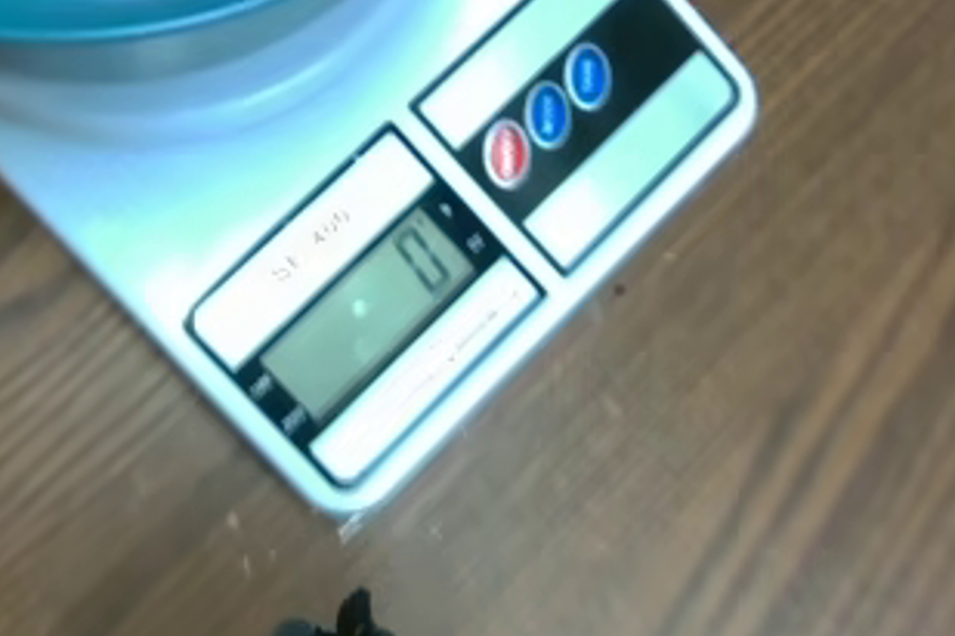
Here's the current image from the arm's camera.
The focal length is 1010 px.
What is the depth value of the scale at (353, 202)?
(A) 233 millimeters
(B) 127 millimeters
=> A
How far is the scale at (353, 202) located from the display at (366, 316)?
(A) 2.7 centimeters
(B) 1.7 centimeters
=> A
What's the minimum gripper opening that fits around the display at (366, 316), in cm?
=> 2.1 centimeters
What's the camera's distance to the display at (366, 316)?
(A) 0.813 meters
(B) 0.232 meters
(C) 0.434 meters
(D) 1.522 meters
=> B
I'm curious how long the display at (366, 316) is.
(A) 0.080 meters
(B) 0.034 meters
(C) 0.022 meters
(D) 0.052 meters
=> D
